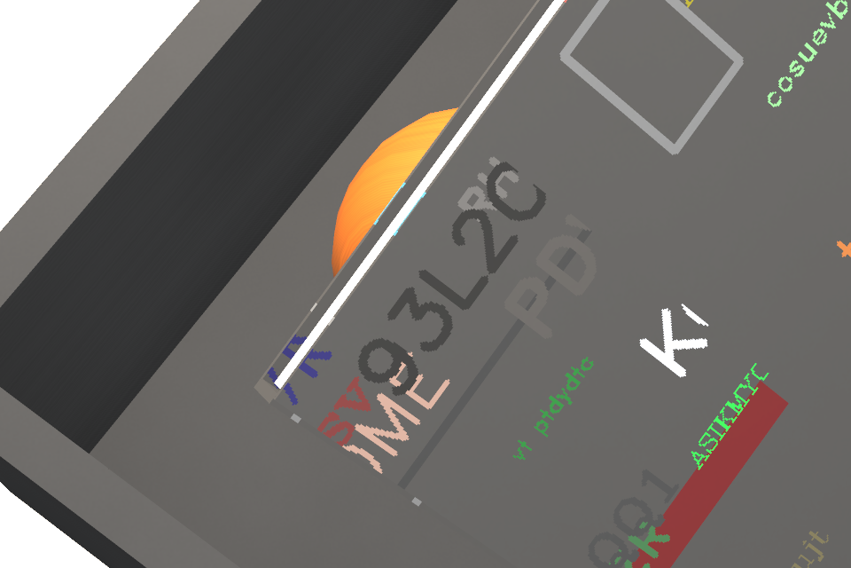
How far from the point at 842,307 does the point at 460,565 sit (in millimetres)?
190

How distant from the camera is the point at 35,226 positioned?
0.387 meters

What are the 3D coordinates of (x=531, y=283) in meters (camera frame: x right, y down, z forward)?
(0.017, 0.000, 0.295)

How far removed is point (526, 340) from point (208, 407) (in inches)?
8.37

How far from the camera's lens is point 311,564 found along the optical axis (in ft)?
1.578

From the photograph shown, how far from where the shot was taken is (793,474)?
0.319 m

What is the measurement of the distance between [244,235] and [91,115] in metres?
0.067

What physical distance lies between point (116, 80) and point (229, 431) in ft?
0.363

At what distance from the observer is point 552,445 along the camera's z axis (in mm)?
303

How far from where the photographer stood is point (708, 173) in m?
0.302

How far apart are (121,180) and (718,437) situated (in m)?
0.150

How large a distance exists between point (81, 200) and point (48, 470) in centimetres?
5.8

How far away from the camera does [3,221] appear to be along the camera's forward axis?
515 millimetres

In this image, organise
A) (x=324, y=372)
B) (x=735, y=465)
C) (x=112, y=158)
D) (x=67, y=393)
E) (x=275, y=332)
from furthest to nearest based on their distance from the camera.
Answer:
(x=275, y=332), (x=67, y=393), (x=112, y=158), (x=735, y=465), (x=324, y=372)

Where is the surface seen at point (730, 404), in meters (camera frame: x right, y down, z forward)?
(0.052, 0.020, 0.312)

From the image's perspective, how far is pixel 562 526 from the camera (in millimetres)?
306

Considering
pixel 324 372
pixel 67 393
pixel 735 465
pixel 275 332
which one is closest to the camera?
pixel 324 372

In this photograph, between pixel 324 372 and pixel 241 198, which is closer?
pixel 324 372

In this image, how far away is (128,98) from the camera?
0.396 metres

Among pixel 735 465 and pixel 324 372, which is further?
pixel 735 465

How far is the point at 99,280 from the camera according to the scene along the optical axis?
1.380ft

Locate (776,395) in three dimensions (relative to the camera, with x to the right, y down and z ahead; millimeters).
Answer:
(60, 19, 315)
